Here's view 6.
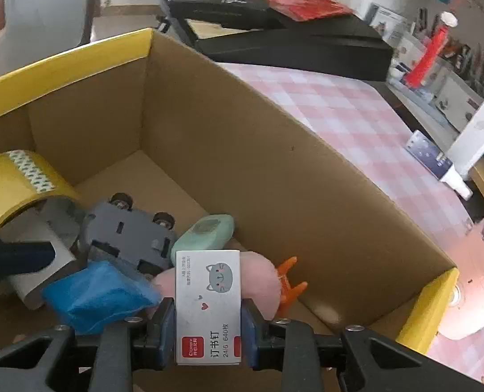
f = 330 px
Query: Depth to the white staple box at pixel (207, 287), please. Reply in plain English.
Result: Its depth is about 0.135m.
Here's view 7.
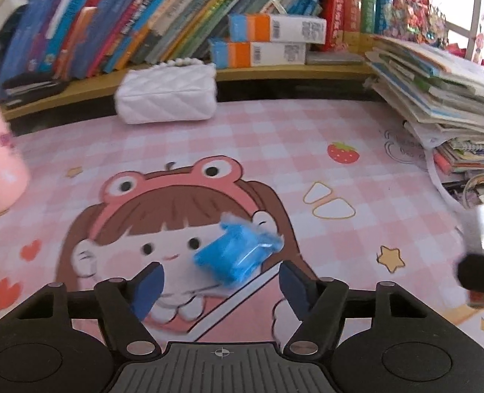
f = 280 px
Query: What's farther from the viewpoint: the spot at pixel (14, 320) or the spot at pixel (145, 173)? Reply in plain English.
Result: It would be the spot at pixel (145, 173).
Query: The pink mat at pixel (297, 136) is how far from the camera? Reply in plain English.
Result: About 0.315m from the camera.
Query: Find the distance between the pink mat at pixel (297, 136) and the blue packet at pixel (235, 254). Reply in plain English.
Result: About 0.189m, straight-line.
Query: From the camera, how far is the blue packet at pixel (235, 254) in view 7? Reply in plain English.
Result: Close to 0.175m.
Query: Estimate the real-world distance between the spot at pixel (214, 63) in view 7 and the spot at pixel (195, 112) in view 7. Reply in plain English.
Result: Somewhere around 0.110m.
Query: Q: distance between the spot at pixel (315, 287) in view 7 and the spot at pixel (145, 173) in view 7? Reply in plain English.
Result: It's about 0.216m.
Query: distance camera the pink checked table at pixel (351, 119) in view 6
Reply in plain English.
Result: Estimated at 0.427m.
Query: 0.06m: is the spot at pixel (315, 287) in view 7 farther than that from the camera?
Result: yes
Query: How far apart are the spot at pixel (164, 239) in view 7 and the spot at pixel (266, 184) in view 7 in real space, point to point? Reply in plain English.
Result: approx 0.106m
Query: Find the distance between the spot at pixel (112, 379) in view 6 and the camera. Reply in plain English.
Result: Looks like 0.057m.
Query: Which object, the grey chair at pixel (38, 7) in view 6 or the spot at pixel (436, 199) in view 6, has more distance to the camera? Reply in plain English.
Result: Looks like the grey chair at pixel (38, 7) in view 6.
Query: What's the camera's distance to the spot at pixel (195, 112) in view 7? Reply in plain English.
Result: Maybe 0.317m.
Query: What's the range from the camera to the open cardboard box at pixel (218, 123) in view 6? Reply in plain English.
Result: I'd estimate 0.204m.
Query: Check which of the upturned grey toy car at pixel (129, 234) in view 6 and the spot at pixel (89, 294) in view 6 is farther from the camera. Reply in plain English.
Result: The upturned grey toy car at pixel (129, 234) in view 6 sits farther back.
